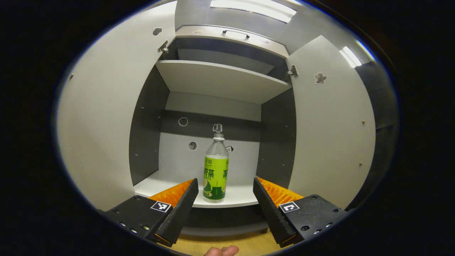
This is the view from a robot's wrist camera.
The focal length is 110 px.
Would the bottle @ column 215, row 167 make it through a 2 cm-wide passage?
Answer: Nope
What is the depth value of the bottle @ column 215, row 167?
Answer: 0.24 m
